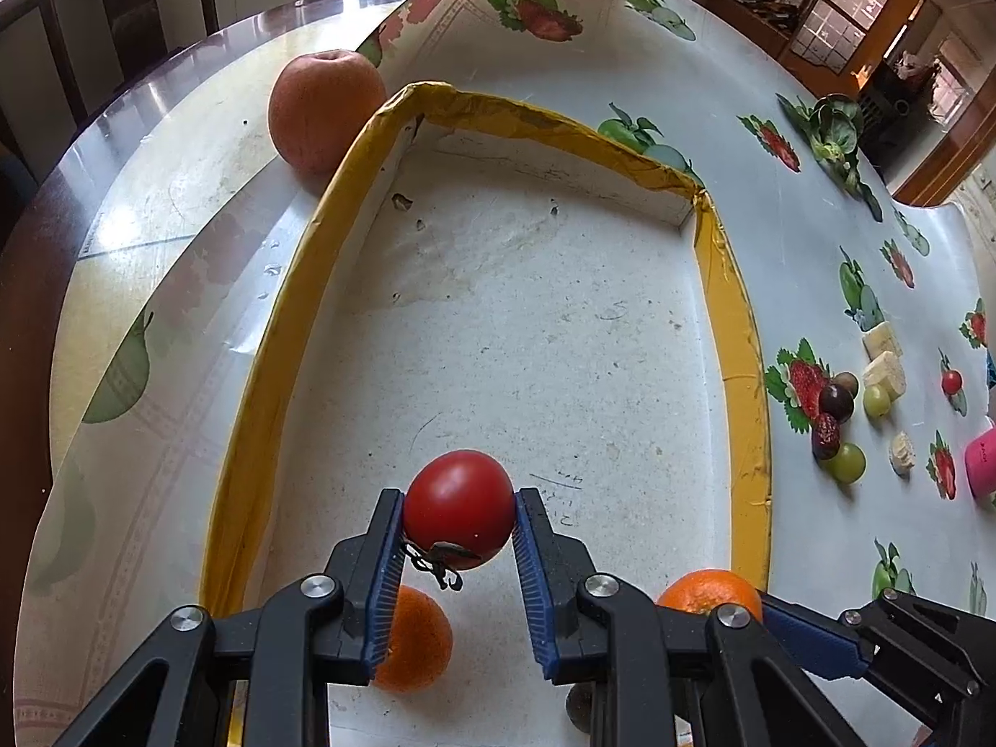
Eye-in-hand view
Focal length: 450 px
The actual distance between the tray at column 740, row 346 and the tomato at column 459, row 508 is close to 16.0 cm.
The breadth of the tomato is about 2.9 cm.
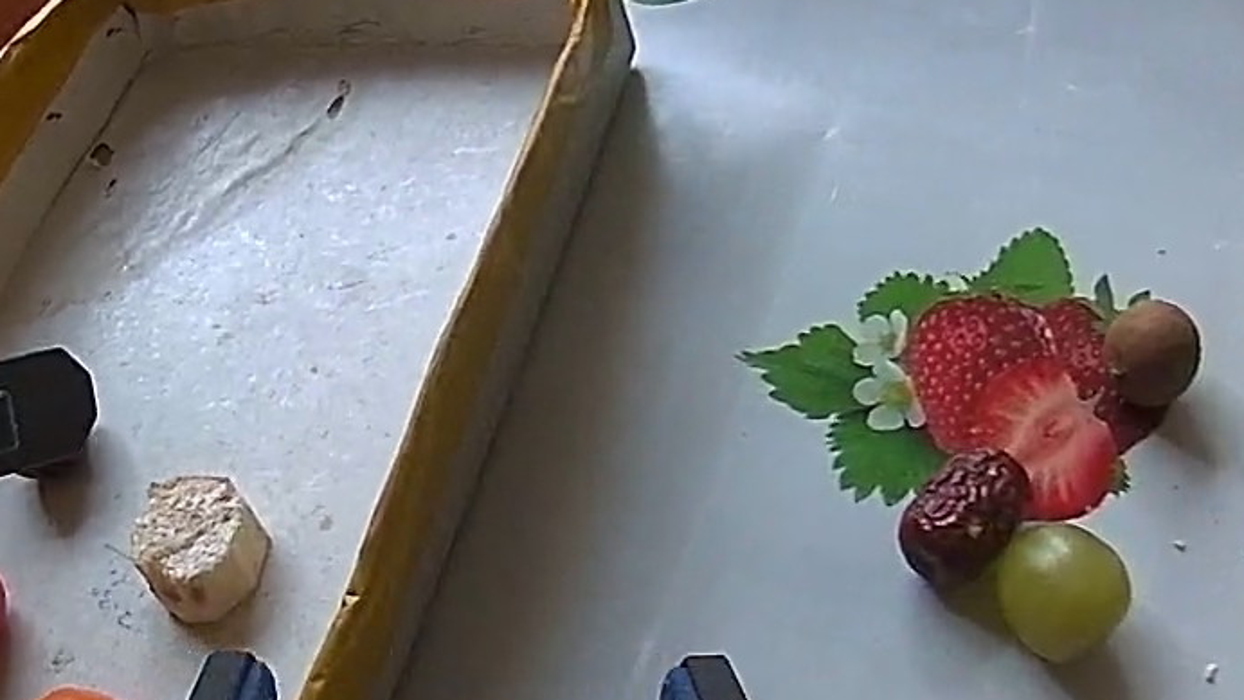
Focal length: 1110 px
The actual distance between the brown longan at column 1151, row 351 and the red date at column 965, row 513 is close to 5.5 cm.
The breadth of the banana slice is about 2.9 cm.
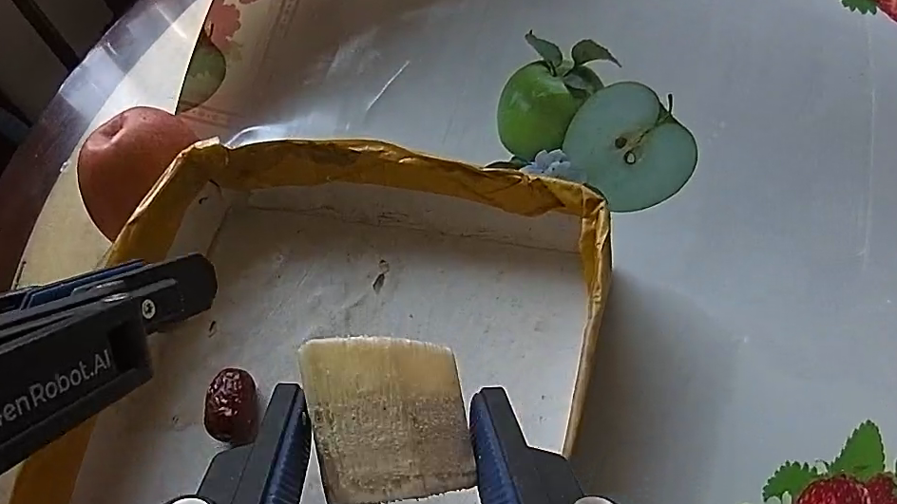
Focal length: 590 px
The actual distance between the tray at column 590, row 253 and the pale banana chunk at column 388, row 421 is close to 10.5 cm.
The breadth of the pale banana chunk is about 3.1 cm.
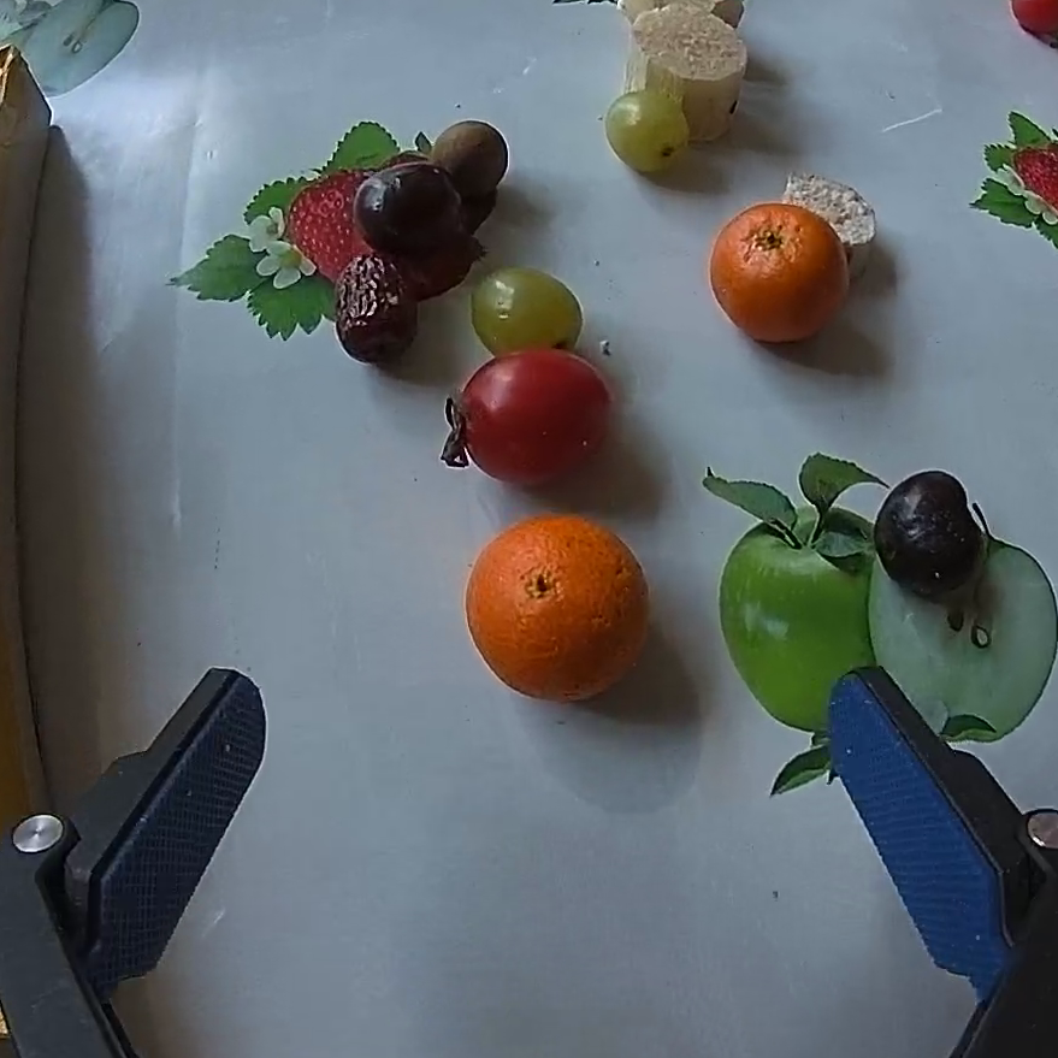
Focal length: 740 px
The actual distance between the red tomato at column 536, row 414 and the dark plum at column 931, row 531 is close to 9.0 cm.
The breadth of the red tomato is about 3.4 cm.
